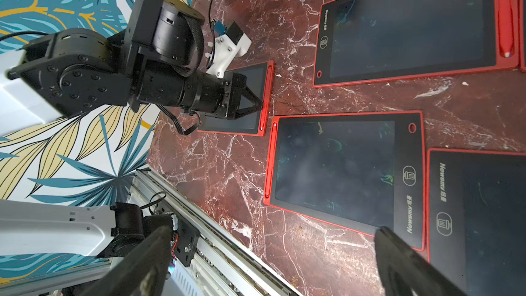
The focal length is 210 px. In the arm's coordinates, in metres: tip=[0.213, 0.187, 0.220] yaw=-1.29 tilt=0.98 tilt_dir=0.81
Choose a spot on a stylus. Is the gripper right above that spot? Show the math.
Stylus: at (266, 99)
Going straight down, the gripper lands at: (372, 213)
Gap right in the image: about -0.164 m
Gap up in the image: about 0.184 m
Image right, in the arm's axes = (cos(yaw), sin(yaw)) = (cos(-1.29), sin(-1.29)) = (0.277, -0.961)
Image up, in the arm's axes = (-sin(yaw), cos(yaw)) = (0.961, 0.277)
Move = gap right * image right + gap up * image up = -0.164 * (0.277, -0.961) + 0.184 * (0.961, 0.277) = (0.131, 0.209) m
Goal = tip + move = (0.213, 0.187) + (0.131, 0.209) = (0.344, 0.396) m
Distance to move = sqrt(0.131^2 + 0.209^2) = 0.247 m
Lined up (within 0.02 m)? 0.247 >= 0.02, so no
